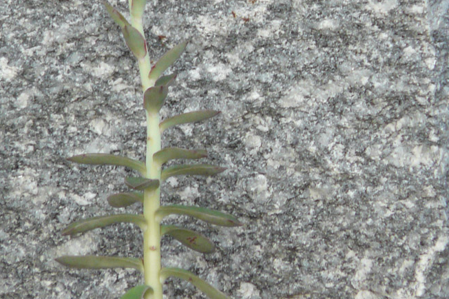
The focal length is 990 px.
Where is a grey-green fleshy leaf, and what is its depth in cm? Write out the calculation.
Location: (98, 262)
Endpoints: (55, 260), (142, 264)
Apparent size = √((142 - 55)² + (264 - 260)²) = 87 px
Physical size ≈ 3.3 cm
Distance from the camera = focal length · physical size / apparent size = 990 · 3.3 / 87 = 37.6 cm
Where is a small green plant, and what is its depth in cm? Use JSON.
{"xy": [158, 76], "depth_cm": 38.3}
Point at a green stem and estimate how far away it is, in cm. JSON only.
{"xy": [153, 119], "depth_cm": 37.9}
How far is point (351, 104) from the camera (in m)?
0.439
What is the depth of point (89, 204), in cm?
45.1
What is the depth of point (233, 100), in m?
0.446
